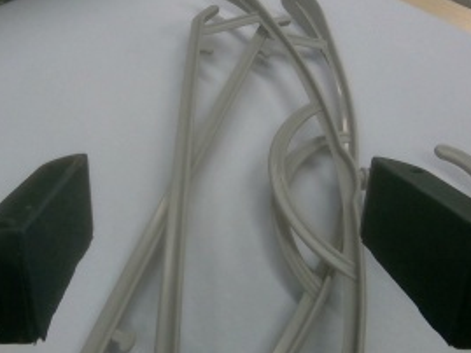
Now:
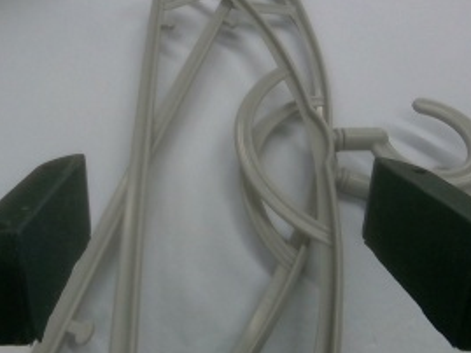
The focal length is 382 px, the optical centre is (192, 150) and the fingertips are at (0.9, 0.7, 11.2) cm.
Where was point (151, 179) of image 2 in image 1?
[191, 196]
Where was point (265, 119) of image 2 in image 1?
[296, 150]
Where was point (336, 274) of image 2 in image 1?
[359, 306]
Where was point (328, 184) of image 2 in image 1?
[354, 219]
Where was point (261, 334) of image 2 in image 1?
out of view
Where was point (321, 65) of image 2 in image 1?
[349, 102]
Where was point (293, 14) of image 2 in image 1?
[324, 49]
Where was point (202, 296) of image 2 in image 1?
[233, 315]
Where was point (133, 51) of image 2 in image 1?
[173, 72]
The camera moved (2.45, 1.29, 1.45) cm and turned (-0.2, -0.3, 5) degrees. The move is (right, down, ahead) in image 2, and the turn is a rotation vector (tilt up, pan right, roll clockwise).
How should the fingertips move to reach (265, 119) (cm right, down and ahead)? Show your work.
Same point in image 1: (296, 150)
Lens distortion: small
Without the rotation = (296, 150) rotated by (0.2, 0.3, -5) degrees = (298, 140)
Disparity in x = 298 - 265 = 33 px
Pixels from centre = 298 - 192 = 106 px
Depth = (focal length * move right - pixels from centre * move ahead) / disparity = (382 * 2.45 - 106 * 1.45) / 33 = (935.9 - 153.7) / 33 = 782.2 / 33 = 23.7 cm
Right of the camera = (x - centre x) * depth / focal length = (265 - 192) * 23.7 / 382 = 4.5 cm
Down from the camera = (y - centre y) * depth / focal length = (119 - 150) * 23.7 / 382 = -1.9 cm
From the fingertips = (right, down, depth) - fingertips = (4.5, -1.9, 23.7) - (0.9, 0.7, 11.2) = (3.6, -2.6, 12.5) cm
Is that point where the fingertips would close? no
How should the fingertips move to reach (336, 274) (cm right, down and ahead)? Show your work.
Same point in image 1: (359, 306)
Lens distortion: small
Without the rotation = (359, 306) rotated by (0.2, 0.3, -5) degrees = (374, 290)
Disparity in x = 374 - 336 = 38 px
Pixels from centre = 374 - 192 = 182 px
Depth = (focal length * move right - pixels from centre * move ahead) / disparity = (382 * 2.45 - 182 * 1.45) / 38 = (935.9 - 263.9) / 38 = 672 / 38 = 17.7 cm
Right of the camera = (x - centre x) * depth / focal length = (336 - 192) * 17.7 / 382 = 6.7 cm
Down from the camera = (y - centre y) * depth / focal length = (274 - 150) * 17.7 / 382 = 5.7 cm
From the fingertips = (right, down, depth) - fingertips = (6.7, 5.7, 17.7) - (0.9, 0.7, 11.2) = (5.8, 5.0, 6.5) cm
Is that point where the fingertips would close? no
